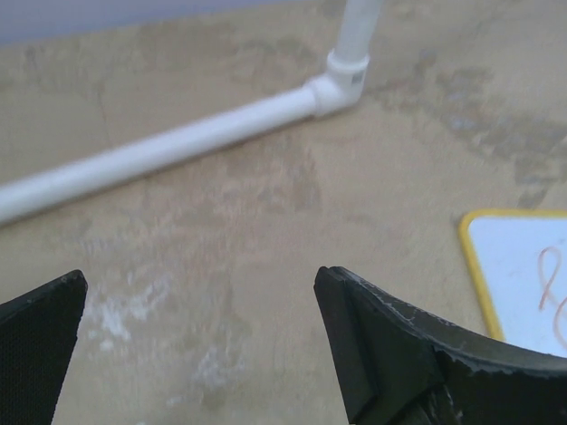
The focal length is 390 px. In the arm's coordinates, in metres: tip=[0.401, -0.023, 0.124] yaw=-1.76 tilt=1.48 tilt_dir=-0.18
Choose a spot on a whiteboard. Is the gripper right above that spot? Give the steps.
Whiteboard: at (535, 252)
Spot straight below the gripper: (227, 357)
Offset right in the image: about 0.212 m
Offset up in the image: about 0.065 m
Image right, in the arm's axes = (cos(yaw), sin(yaw)) = (cos(-1.76), sin(-1.76)) = (-0.188, -0.982)
Image up, in the arm's axes = (-sin(yaw), cos(yaw)) = (0.982, -0.188)
Move = offset right * image right + offset up * image up = 0.212 * (-0.188, -0.982) + 0.065 * (0.982, -0.188) = (0.024, -0.220) m
Target = tip + move = (0.401, -0.023) + (0.024, -0.220) = (0.425, -0.243) m
Length of the move = sqrt(0.024^2 + (-0.220)^2) = 0.221 m
Lined up (within 0.02 m)? 0.221 >= 0.02, so no
